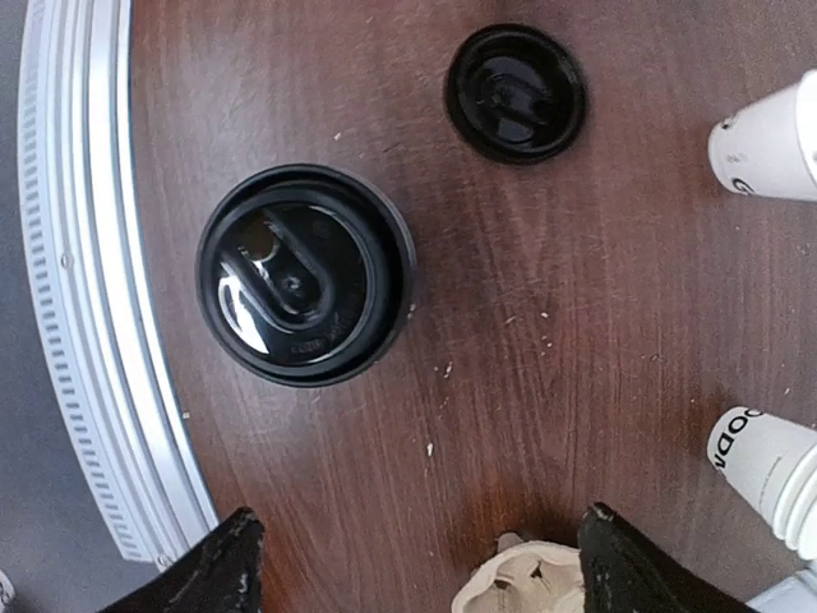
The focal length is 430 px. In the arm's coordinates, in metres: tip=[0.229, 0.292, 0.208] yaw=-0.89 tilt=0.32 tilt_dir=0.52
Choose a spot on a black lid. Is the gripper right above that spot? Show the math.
Black lid: at (515, 88)
Where the gripper would land: (404, 356)
Gap right in the picture ~ 0.073 m
Gap up in the picture ~ 0.173 m
Picture right, in the arm's axes = (cos(yaw), sin(yaw)) = (cos(-0.89), sin(-0.89)) = (0.629, -0.777)
Picture up, in the arm's axes = (-sin(yaw), cos(yaw)) = (0.777, 0.629)
Move = gap right * picture right + gap up * picture up = 0.073 * (0.629, -0.777) + 0.173 * (0.777, 0.629) = (0.180, 0.052) m
Target = tip + move = (0.229, 0.292) + (0.180, 0.052) = (0.409, 0.344) m
Length of the move = sqrt(0.180**2 + 0.052**2) = 0.187 m
Lined up (within 0.02 m)? 0.187 >= 0.02, so no
